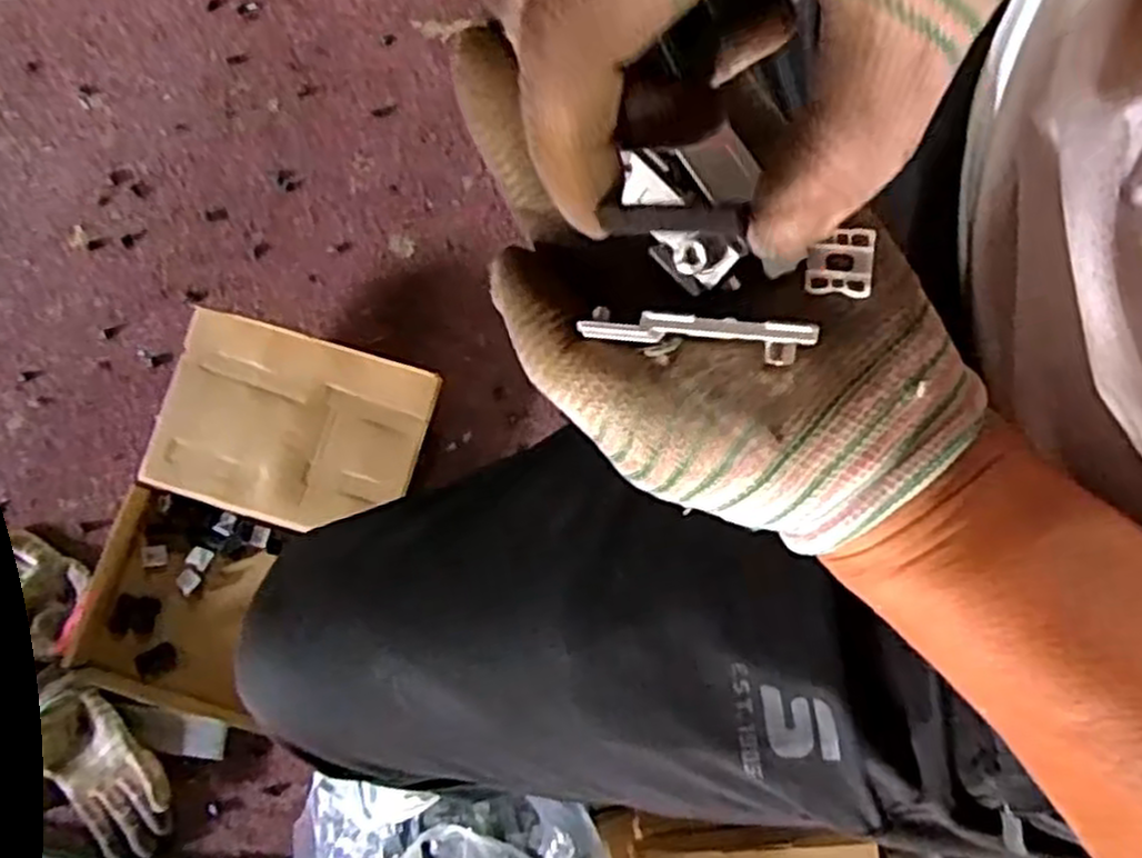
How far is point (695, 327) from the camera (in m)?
0.23
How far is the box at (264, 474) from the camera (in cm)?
83.0
